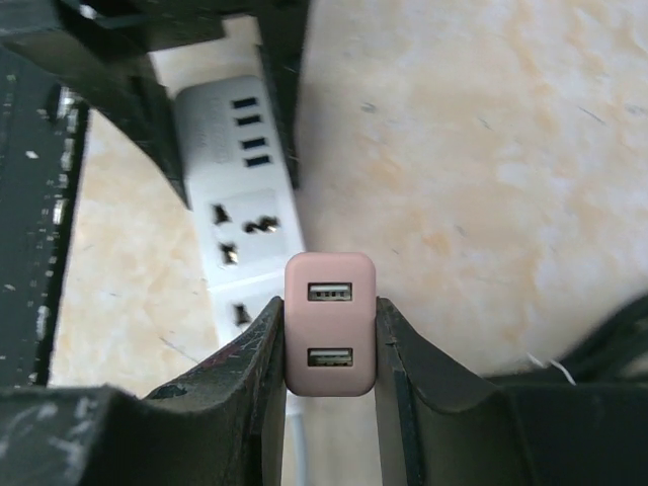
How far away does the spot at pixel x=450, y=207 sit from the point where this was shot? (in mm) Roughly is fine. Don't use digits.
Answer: two hundred thirty-three millimetres
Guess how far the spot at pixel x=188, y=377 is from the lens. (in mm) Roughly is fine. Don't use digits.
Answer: eighty-three millimetres
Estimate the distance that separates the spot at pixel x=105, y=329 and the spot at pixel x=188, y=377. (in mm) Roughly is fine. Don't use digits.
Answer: one hundred ninety-four millimetres
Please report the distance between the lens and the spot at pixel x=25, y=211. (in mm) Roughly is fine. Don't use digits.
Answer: two hundred sixty-three millimetres
